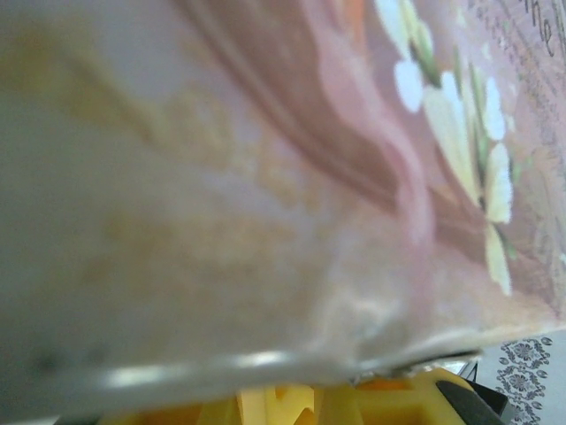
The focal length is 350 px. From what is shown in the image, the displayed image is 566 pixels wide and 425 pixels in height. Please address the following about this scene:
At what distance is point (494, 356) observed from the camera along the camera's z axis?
634 mm

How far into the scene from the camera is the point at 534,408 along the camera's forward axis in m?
0.601

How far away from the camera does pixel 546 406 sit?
58.9 cm

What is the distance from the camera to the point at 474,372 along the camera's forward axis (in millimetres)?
653

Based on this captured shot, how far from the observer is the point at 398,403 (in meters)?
0.058

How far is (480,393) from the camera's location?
131 mm
